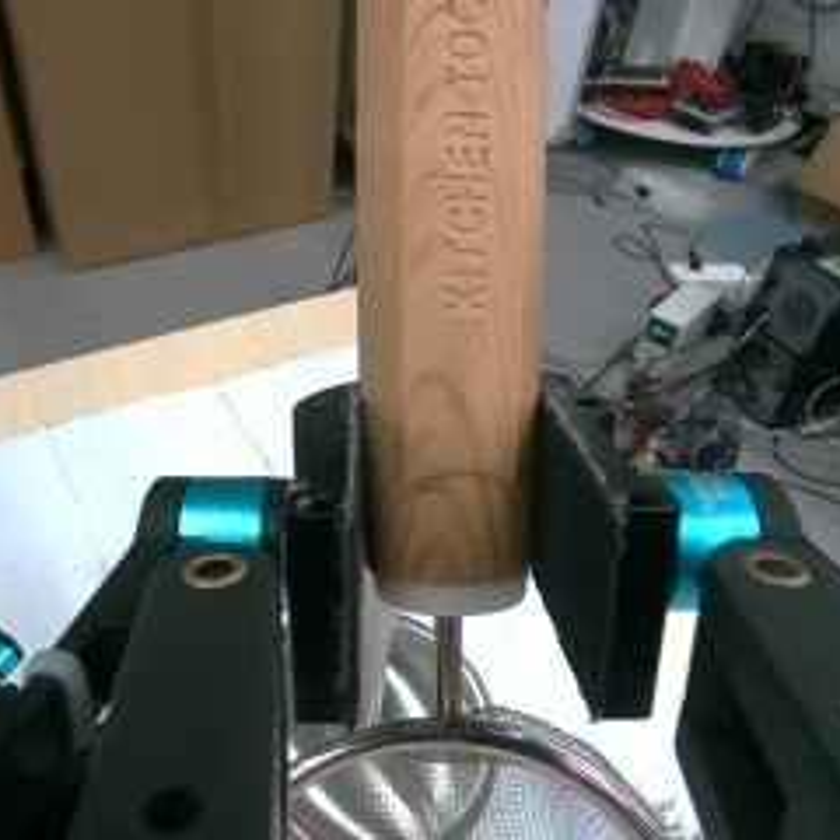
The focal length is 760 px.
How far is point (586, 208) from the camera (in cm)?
247.0
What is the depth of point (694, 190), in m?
2.649
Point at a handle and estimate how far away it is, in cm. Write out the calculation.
Position in the image: (453, 155)
Edge pixels: (362, 308), (540, 308)
Size in pixels = 540 - 362 = 178 px
Physical size: about 2.2 cm
Depth = focal length * physical size / size in pixels = 760 * 2.2 / 178 = 9.4 cm
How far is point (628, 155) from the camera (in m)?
2.834
